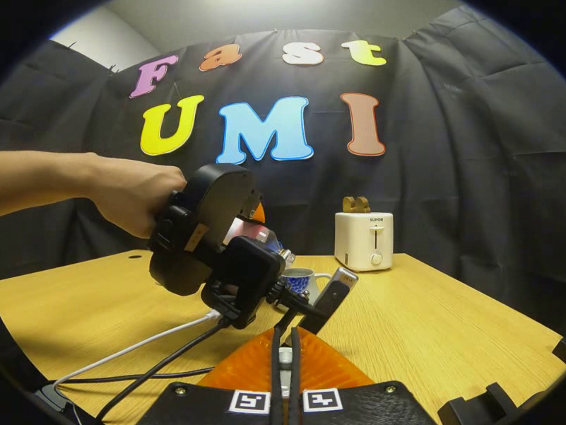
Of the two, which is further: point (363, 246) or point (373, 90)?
point (373, 90)

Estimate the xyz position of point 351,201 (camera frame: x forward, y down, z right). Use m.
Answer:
(0.619, -0.036, 0.194)

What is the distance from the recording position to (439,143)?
684 millimetres

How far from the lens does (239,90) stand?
813mm

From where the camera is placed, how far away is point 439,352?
0.513ft

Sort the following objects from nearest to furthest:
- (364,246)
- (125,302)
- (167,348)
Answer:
(167,348), (125,302), (364,246)

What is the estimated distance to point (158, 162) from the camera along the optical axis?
0.806m

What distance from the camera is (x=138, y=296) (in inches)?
13.55

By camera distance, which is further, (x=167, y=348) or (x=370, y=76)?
(x=370, y=76)

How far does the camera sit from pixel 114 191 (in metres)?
0.146

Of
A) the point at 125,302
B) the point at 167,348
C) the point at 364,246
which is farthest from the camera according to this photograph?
the point at 364,246

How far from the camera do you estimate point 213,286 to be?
0.527ft

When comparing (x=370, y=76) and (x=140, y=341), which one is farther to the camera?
(x=370, y=76)

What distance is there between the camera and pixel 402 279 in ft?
1.447

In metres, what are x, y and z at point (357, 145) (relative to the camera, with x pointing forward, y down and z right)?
(0.759, -0.281, 0.267)

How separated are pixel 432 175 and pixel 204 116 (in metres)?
0.920

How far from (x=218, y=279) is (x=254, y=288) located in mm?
30

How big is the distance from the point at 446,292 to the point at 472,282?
1.248 ft

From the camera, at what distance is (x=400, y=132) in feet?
2.447

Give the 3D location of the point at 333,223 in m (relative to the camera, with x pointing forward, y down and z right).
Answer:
(0.757, 0.042, 0.172)

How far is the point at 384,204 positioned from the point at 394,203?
43 millimetres

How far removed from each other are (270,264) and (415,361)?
196 mm

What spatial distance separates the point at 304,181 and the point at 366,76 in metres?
0.638
